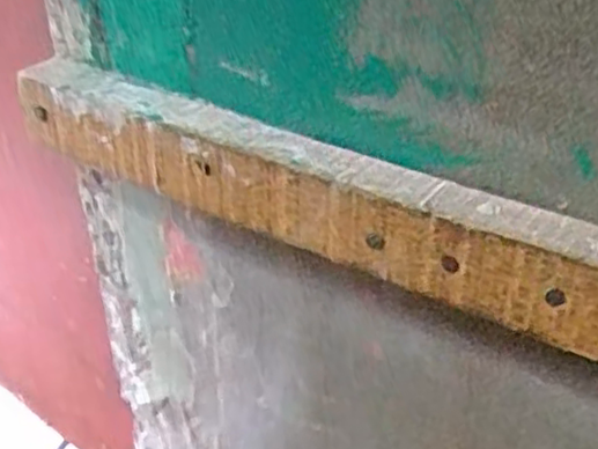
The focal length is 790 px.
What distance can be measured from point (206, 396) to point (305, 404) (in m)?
0.079

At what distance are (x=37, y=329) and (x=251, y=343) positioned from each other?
0.438 meters

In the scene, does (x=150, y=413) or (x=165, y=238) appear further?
(x=150, y=413)

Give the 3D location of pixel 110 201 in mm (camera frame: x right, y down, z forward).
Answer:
(-109, -13, 469)

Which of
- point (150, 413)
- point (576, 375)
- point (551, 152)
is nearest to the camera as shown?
point (551, 152)

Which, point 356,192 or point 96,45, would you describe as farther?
point 96,45

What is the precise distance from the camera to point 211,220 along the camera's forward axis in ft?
1.339

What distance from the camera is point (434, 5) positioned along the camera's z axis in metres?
0.290

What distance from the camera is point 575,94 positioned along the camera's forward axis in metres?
0.280

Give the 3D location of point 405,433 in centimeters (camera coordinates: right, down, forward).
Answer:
(5.6, 11.0, 41.4)

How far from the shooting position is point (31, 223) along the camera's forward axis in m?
0.735

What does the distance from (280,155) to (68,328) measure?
0.483m

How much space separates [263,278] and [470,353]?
0.113 m

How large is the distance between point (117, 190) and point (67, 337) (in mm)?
361

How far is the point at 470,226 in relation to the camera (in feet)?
0.961

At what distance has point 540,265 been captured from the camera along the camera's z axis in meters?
0.281

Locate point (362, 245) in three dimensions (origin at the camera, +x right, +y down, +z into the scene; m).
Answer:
(0.026, 0.009, 0.327)

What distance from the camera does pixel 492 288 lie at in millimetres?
294

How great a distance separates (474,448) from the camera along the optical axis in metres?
0.389

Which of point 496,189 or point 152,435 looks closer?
point 496,189

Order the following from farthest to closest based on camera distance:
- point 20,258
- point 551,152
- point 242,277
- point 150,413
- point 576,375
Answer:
point 20,258, point 150,413, point 242,277, point 576,375, point 551,152

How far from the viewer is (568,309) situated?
282mm

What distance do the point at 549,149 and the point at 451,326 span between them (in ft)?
0.338
